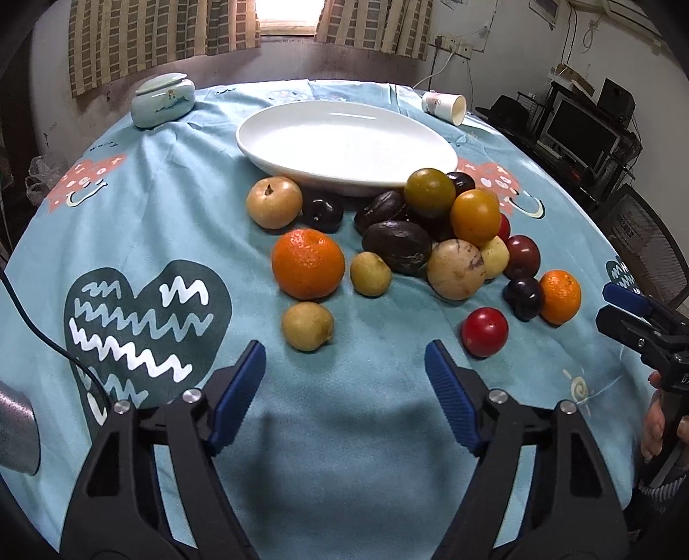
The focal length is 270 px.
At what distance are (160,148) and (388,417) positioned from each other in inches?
15.46

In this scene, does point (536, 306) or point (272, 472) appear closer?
point (272, 472)

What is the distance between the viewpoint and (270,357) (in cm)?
13.5

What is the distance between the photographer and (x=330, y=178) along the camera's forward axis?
19.0cm

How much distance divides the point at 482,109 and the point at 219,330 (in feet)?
4.80

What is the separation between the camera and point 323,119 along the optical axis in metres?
0.34

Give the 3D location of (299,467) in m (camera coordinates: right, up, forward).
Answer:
(-0.021, -0.093, 0.100)

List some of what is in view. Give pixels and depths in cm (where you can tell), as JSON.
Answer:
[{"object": "small yellow-brown fruit", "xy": [307, 326], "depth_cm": 13.1}, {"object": "black cable", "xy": [48, 340]}, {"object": "empty white oval plate", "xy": [345, 142], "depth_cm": 30.2}, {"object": "pale lidded ceramic jar", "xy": [162, 100], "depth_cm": 30.3}, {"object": "paper cup", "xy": [446, 106], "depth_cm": 42.9}, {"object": "large orange", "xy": [308, 264], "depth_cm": 14.7}]

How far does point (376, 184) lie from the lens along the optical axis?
7.62 inches

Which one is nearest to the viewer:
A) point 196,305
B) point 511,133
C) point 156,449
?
point 156,449

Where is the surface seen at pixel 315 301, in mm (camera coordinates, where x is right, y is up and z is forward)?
(-18, -18, 163)

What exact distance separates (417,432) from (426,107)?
0.58 meters

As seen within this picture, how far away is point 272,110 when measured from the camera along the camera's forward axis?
0.30m

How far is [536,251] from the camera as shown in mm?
181

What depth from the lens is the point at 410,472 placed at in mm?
102

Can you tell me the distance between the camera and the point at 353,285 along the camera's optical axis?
6.66 inches

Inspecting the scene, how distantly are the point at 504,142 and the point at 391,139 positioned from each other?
0.29 m

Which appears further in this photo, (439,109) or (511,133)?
(511,133)
